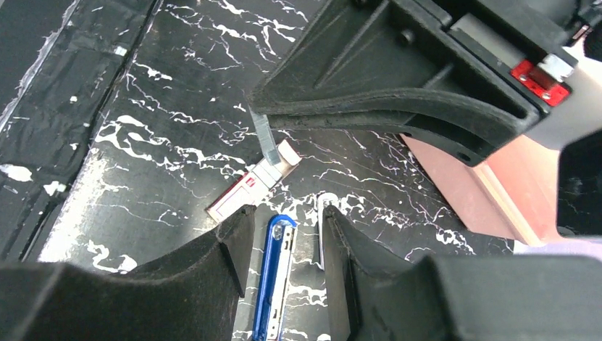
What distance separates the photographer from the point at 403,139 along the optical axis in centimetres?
51.0

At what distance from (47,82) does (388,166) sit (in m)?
0.44

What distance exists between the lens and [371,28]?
0.460 feet

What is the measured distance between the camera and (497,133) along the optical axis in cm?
12.3

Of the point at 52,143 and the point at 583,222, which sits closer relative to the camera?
the point at 583,222

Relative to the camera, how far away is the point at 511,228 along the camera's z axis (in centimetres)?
44.8

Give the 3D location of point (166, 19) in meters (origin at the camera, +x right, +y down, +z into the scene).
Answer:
(-0.163, -0.184, 0.383)

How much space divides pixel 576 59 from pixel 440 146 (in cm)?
6.7

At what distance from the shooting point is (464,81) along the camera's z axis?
0.13 meters

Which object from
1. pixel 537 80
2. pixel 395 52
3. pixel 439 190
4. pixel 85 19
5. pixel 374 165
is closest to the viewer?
pixel 537 80

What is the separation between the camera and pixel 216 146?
15.27 inches

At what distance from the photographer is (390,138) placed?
19.72 inches

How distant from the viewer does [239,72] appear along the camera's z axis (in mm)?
412

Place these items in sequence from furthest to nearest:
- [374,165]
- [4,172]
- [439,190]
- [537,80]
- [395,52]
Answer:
1. [439,190]
2. [374,165]
3. [4,172]
4. [395,52]
5. [537,80]

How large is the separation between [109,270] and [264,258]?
16.8cm

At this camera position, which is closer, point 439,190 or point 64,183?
point 64,183

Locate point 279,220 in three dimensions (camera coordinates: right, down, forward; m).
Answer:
(-0.028, 0.064, 0.400)

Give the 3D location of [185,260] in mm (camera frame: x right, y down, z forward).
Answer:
(-30, 23, 82)

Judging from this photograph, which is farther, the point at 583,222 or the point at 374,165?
the point at 374,165

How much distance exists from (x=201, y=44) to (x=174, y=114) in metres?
0.10

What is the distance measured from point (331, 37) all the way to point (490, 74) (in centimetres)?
7.1

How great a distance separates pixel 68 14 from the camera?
341mm

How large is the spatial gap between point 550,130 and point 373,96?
81mm
